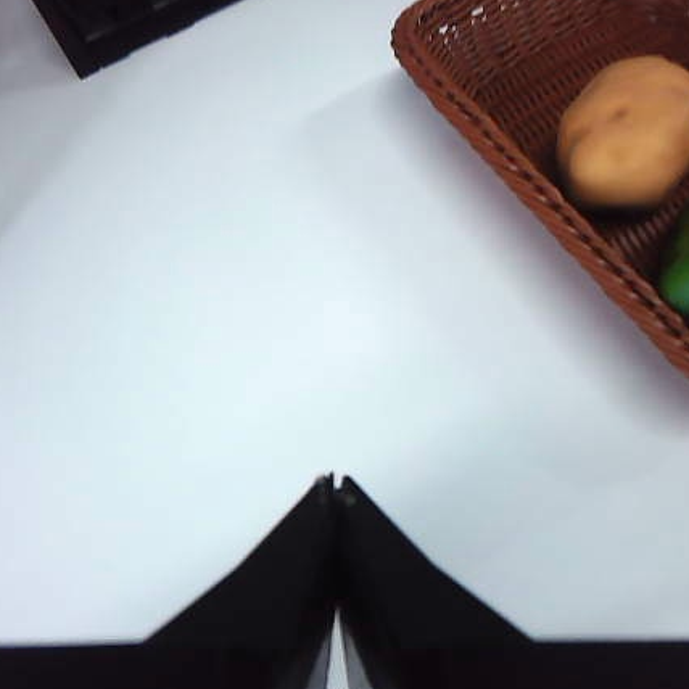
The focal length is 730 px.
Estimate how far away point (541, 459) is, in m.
0.354
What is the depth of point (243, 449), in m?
0.388
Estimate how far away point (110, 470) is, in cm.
39.9
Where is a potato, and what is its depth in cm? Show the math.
Pixel: (633, 131)
Edge pixels: (582, 93), (680, 177)
Size in the image = sqrt((680 - 582)**2 + (177 - 93)**2) = 129 px
True size ~ 6.6 cm
Distance from the camera = focal length * true size / size in the image = 730 * 6.6 / 129 = 37.3 cm
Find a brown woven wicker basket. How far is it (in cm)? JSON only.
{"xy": [507, 42], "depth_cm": 45.0}
